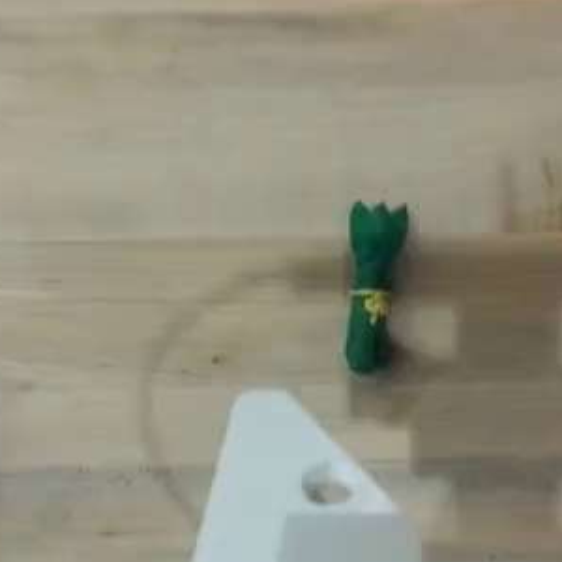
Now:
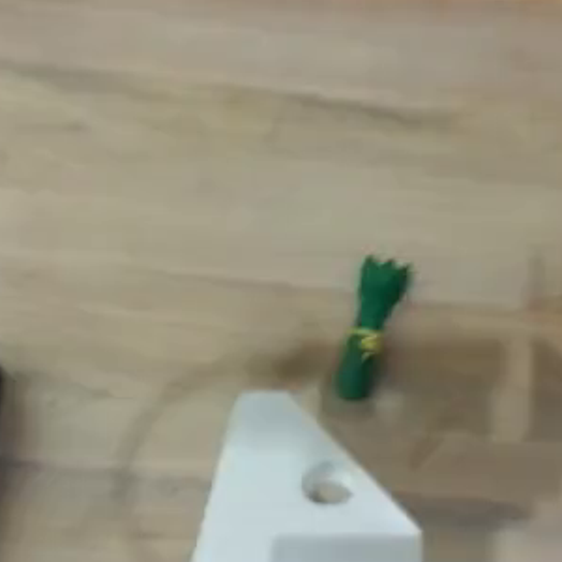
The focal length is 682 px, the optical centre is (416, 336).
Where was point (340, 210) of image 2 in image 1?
[268, 141]
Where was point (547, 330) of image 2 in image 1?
[528, 254]
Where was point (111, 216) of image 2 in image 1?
[9, 183]
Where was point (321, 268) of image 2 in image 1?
[254, 214]
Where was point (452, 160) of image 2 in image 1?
[394, 61]
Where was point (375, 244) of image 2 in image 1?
[314, 177]
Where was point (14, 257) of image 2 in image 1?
out of view
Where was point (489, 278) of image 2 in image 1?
[453, 200]
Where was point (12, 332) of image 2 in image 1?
out of view
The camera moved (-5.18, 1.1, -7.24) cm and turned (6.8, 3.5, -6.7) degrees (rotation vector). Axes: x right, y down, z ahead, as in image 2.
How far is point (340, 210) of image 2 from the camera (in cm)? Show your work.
Match in image 1: (268, 141)
Lens distortion: small
With the camera's turn undone = (268, 141) rotated by (-6.8, -3.5, 6.7) degrees = (247, 206)
Parallax in x = 247 - 340 = -93 px
Pixels from centre = 247 - 416 = -169 px
Depth = (focal length * move right - pixels from centre * move ahead) / parallax = (682 * (-5.18) - (-169) * (-7.24)) / (-93) = (-3532.76 - 1223.56) / (-93) = -4756.32 / (-93) = 51.1 cm
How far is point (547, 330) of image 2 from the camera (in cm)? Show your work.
Match in image 1: (528, 254)
Lens distortion: small
With the camera's turn undone = (528, 254) rotated by (-6.8, -3.5, 6.7) degrees = (489, 347)
Parallax in x = 489 - 547 = -58 px
Pixels from centre = 489 - 416 = 73 px
Depth = (focal length * move right - pixels from centre * move ahead) / parallax = (682 * (-5.18) - 73 * (-7.24)) / (-58) = (-3532.76 - (-528.52)) / (-58) = -3004.24 / (-58) = 51.8 cm
